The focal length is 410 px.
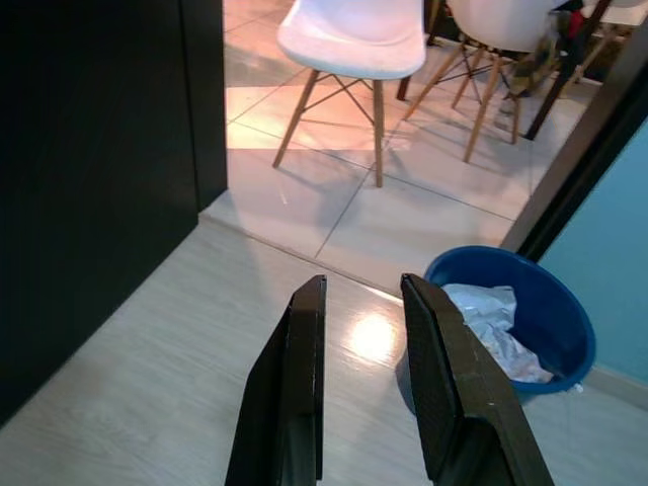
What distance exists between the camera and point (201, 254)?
1.03 m

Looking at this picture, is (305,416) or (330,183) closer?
(305,416)

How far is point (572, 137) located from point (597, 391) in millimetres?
542

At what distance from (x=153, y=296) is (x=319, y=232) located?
0.46m

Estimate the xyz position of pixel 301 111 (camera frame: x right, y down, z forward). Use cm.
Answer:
(-6.5, -39.0, 125.8)

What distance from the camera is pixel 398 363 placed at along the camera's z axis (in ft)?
2.84

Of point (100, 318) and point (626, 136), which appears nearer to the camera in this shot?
point (626, 136)

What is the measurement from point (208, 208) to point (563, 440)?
0.99 meters

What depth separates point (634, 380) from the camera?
0.82 metres

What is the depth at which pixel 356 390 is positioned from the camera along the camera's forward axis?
82.3 centimetres

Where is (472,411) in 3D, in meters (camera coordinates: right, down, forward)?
(0.024, 0.028, 0.066)

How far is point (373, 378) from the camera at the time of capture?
33.31 inches

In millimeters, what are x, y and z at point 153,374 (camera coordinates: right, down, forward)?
(-330, 263, 802)

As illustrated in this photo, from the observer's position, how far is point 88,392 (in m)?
0.76

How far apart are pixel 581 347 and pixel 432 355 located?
2.333 ft

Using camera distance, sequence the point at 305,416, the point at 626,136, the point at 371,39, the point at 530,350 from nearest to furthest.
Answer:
the point at 305,416
the point at 626,136
the point at 530,350
the point at 371,39

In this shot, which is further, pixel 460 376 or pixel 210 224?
pixel 210 224

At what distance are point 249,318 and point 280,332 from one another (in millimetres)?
860

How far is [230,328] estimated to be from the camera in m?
0.90

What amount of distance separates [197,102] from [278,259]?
0.42 meters

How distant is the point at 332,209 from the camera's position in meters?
1.23

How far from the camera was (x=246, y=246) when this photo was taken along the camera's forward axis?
3.515ft

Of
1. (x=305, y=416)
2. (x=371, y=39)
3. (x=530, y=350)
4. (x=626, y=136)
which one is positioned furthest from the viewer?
(x=371, y=39)
